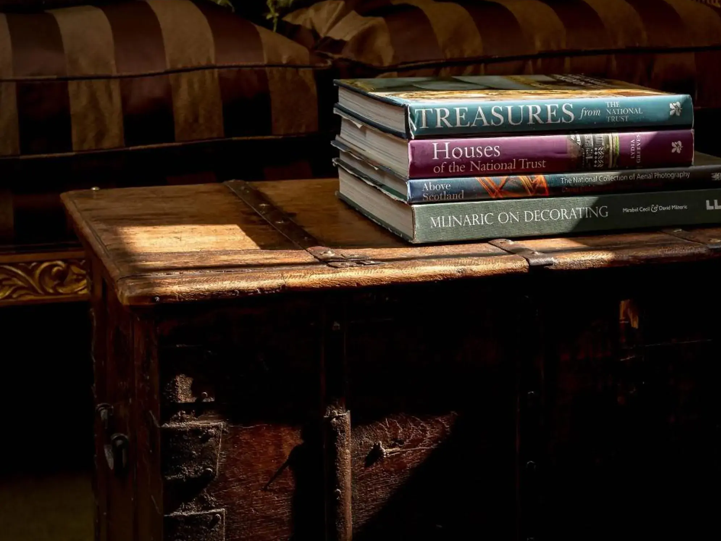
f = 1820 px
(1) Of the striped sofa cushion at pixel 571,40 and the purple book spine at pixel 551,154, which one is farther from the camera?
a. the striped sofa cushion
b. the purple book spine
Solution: a. the striped sofa cushion
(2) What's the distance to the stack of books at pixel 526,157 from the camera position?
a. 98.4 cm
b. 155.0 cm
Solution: b. 155.0 cm
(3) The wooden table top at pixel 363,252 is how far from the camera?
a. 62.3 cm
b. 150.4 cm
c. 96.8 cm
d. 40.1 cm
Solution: b. 150.4 cm
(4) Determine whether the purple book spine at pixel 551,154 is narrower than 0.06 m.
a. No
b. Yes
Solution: b. Yes
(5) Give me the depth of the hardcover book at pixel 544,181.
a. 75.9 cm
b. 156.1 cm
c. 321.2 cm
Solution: b. 156.1 cm
